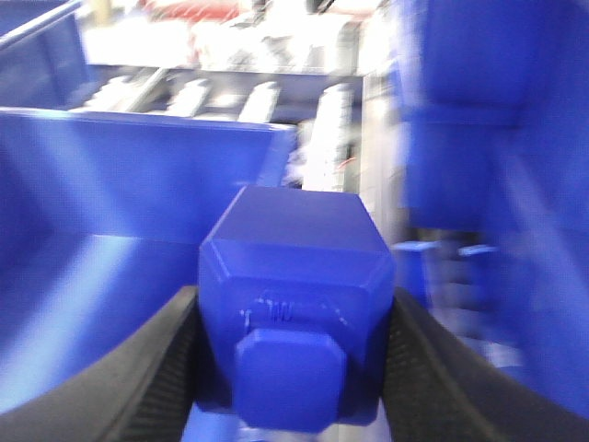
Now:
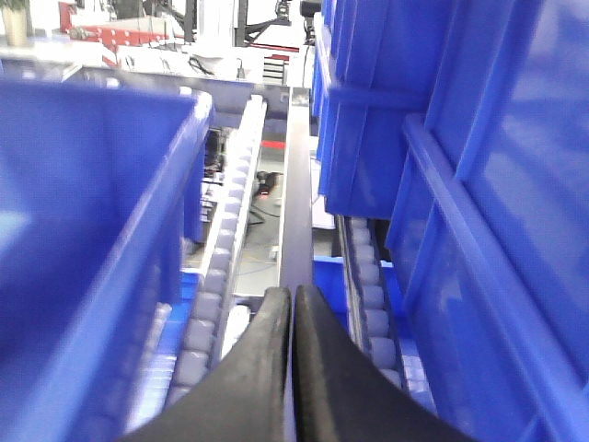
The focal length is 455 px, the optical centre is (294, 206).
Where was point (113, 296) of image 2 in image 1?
hidden
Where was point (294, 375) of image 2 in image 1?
on the gripper
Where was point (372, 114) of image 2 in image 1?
[457, 132]
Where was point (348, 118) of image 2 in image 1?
[431, 137]
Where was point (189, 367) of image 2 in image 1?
hidden
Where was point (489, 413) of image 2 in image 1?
out of view
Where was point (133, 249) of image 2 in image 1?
hidden
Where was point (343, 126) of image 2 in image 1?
[426, 145]
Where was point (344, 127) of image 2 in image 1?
[427, 145]
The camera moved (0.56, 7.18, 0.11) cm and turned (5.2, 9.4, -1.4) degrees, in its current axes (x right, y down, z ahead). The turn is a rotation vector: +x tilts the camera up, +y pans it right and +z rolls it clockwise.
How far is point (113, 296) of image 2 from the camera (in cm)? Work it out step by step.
In image 1: hidden, so can't triangulate
Estimated depth ≈ 22.7 cm
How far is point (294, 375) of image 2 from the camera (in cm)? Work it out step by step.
In image 1: it moves with the camera, so can't triangulate
Estimated depth ≈ 9.2 cm
